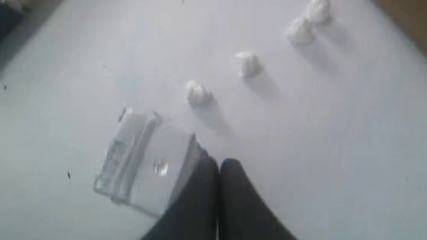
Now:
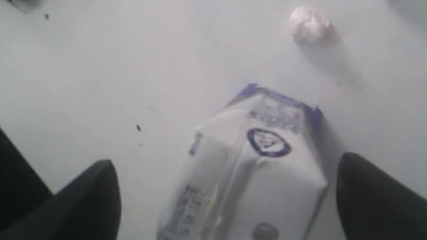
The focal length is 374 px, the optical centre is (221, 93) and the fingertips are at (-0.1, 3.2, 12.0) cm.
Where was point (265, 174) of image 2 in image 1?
[161, 129]
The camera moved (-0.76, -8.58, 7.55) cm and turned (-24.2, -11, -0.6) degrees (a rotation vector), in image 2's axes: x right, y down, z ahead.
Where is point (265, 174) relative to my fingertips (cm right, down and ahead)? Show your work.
Same point in image 1: (161, 129)
Lens distortion: small
Without the rotation = (161, 129) rotated by (24.2, 11, 0.6) degrees = (234, -34)
Disparity in y = -34 − 174 = -208 px
Pixels from centre = -34 − 93 = -127 px
Depth = (focal length × move down − pixels from centre × move ahead) / disparity = (374 × (-8.58) − (-127) × 7.55) / (-208) = (-3208.92 − (-958.85)) / (-208) = -2250.07 / (-208) = 10.8 cm
Right of the camera = (x − centre x) × depth / focal length = (265 − 221) × 10.8 / 374 = 1.3 cm
Down from the camera = (y − centre y) × depth / focal length = (174 − 93) × 10.8 / 374 = 2.3 cm
From the fingertips = (right, down, depth) − fingertips = (1.3, 2.3, 10.8) − (-0.1, 3.2, 12.0) = (1.4, -0.9, -1.2) cm
Would closing now pinch that exact spot? maybe
